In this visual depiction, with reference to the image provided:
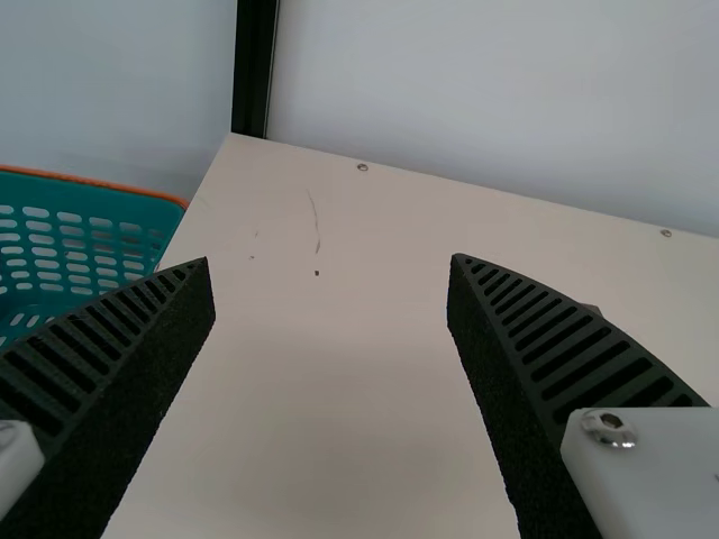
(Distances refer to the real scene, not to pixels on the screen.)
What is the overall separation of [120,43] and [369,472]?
21.02 inches

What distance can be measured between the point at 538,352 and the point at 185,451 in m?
0.238

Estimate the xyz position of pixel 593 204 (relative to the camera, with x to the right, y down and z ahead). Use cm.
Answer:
(35.1, -8.6, 65.2)

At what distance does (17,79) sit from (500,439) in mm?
682

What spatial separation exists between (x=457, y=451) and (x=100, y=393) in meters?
0.273

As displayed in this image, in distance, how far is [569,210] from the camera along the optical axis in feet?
1.964

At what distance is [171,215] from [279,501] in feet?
1.133

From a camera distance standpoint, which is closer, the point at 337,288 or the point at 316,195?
the point at 337,288

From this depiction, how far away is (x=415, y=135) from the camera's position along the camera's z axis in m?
0.583

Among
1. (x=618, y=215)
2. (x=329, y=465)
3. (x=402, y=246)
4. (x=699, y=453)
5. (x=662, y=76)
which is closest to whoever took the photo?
(x=699, y=453)

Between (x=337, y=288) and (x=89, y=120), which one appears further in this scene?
(x=89, y=120)

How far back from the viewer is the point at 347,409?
0.306 meters

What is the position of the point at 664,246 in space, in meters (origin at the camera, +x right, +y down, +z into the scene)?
(0.416, -0.022, 0.591)

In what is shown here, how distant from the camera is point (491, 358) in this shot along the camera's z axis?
0.102 meters

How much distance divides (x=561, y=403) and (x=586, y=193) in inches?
25.55

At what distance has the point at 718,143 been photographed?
58.5cm

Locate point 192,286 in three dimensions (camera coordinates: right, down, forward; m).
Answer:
(-0.047, 0.007, 0.124)

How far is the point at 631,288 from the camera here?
0.501 m

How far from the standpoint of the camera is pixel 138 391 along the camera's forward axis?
9.5 cm

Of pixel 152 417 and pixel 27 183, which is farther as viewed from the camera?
pixel 27 183

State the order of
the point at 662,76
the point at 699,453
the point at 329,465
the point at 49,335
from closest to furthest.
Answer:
the point at 699,453 → the point at 49,335 → the point at 329,465 → the point at 662,76

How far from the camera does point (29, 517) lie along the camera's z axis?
0.064m

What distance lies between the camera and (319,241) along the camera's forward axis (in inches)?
16.78
